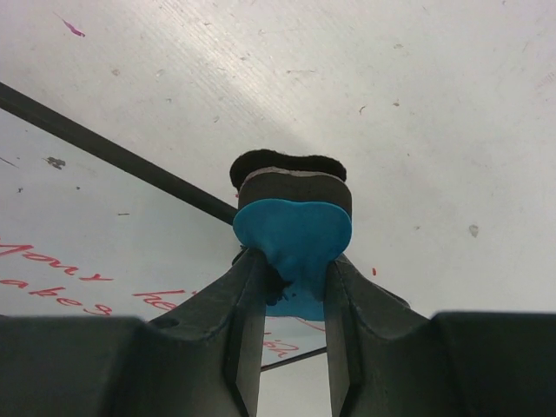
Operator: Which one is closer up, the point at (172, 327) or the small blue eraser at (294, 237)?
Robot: The point at (172, 327).
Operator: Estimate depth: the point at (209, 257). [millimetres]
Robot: Approximately 316 mm.
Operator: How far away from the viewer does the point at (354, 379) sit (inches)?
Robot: Approximately 2.7 in.
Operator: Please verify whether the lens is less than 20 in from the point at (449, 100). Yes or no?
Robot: Yes.
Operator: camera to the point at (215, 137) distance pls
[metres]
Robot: Approximately 0.302 m.
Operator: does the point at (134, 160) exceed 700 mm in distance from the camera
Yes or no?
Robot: No.
